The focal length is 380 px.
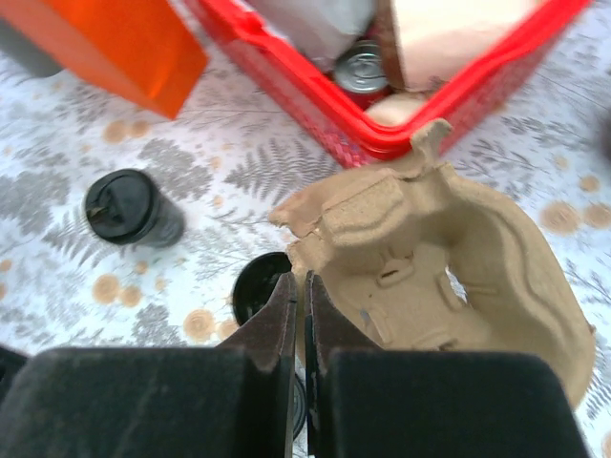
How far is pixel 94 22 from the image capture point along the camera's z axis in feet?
1.27

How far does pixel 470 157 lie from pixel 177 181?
1.269 ft

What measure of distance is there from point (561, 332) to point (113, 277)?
51.1cm

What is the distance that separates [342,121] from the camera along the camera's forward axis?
0.783 feet

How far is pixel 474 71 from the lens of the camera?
225mm

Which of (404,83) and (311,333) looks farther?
(404,83)

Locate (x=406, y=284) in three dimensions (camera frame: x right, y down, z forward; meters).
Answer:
(0.049, 0.025, 0.184)

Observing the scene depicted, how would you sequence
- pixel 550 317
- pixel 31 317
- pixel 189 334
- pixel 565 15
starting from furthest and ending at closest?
pixel 31 317 > pixel 189 334 > pixel 565 15 > pixel 550 317

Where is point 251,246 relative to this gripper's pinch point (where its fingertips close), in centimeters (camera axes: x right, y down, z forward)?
(-6.8, -0.2, 33.0)

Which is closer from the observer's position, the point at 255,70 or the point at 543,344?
the point at 543,344

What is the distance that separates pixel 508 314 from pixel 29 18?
1.793ft

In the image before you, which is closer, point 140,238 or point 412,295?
point 412,295

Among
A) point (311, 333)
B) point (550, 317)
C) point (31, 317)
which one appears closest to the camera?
point (311, 333)

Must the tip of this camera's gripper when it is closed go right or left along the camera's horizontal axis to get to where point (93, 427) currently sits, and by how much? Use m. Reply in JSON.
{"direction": "left", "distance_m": 0.016}

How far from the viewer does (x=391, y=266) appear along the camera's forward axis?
18.2cm

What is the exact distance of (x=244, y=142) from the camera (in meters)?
0.52

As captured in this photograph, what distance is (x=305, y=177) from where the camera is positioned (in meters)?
0.49

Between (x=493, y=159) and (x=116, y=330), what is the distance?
0.52 m

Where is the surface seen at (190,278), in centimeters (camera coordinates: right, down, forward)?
(-14.9, 5.8, 48.4)

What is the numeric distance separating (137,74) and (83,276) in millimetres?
279

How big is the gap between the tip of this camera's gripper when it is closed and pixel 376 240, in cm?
3.5

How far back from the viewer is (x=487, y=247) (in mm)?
158

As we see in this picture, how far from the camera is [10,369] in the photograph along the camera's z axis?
1.640ft

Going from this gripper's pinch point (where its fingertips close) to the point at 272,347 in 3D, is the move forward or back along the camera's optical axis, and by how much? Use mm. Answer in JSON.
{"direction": "back", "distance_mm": 72}

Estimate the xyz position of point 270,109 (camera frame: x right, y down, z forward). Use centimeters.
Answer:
(-4.9, -17.4, 52.5)

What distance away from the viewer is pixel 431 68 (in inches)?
12.67

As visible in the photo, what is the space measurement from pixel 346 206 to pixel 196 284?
37.5 cm
